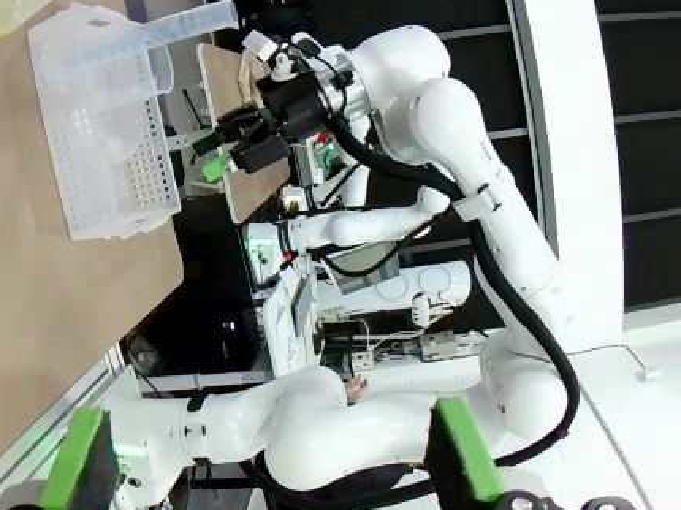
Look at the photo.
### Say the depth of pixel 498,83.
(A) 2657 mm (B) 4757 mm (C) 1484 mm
(B)

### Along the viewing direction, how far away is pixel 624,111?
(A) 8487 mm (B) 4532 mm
(B)

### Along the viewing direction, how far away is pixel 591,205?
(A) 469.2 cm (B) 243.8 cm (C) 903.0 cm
(A)

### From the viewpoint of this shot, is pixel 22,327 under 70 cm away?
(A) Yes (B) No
(A)

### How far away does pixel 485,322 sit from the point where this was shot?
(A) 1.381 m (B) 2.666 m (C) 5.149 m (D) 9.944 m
(C)

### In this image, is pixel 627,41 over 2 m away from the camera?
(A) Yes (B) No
(A)

